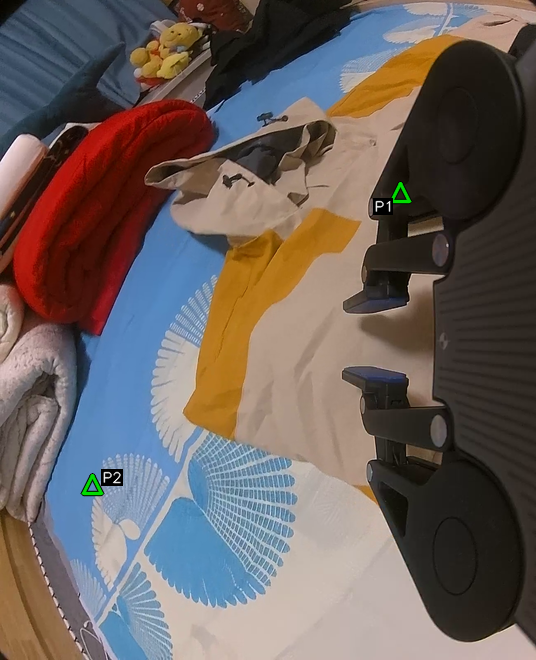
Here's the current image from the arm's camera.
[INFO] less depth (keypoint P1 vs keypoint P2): keypoint P1
